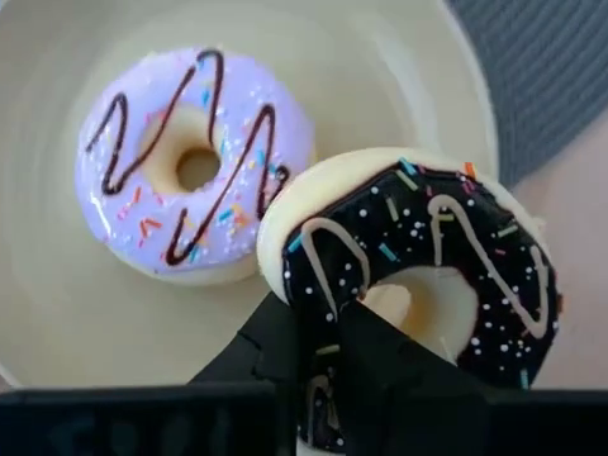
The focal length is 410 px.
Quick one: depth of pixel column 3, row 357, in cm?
Estimated at 16.1 centimeters.
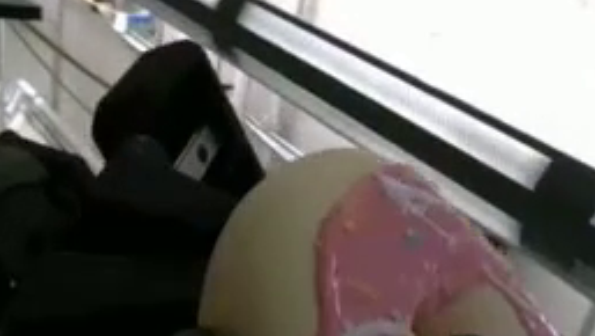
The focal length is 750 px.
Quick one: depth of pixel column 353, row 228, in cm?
Estimated at 11.2 centimeters.
